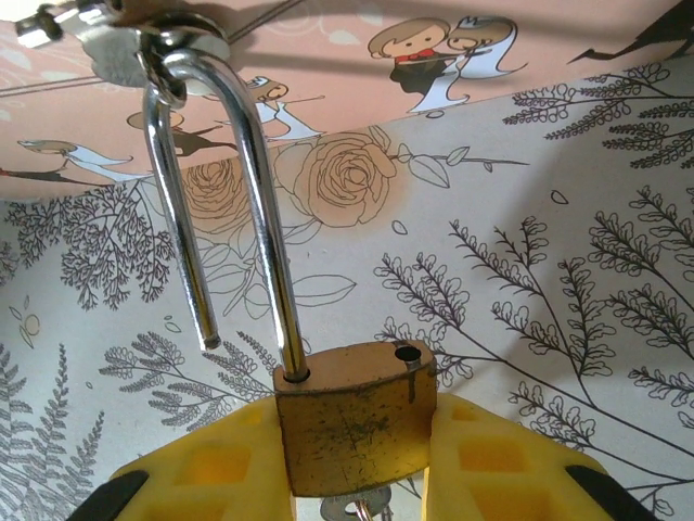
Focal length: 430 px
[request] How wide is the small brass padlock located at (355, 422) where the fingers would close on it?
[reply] Approximately 0.030 m
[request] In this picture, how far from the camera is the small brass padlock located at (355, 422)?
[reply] Approximately 0.078 m
